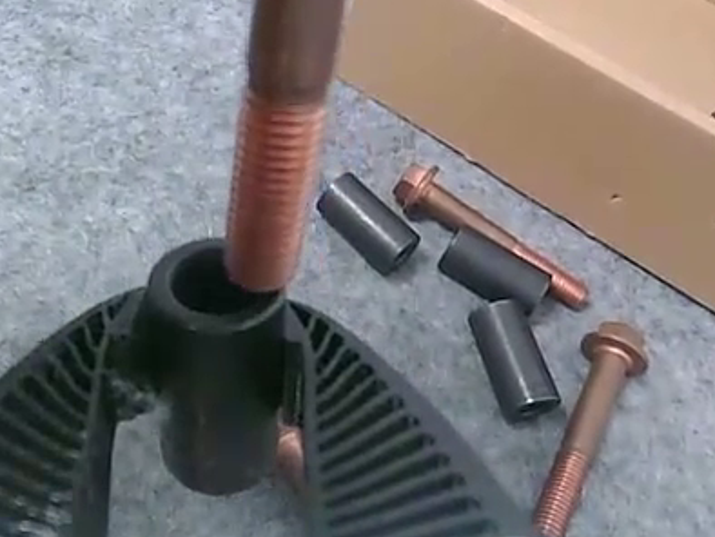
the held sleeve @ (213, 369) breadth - 0.9in.
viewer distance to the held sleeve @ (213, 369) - 4.4in.
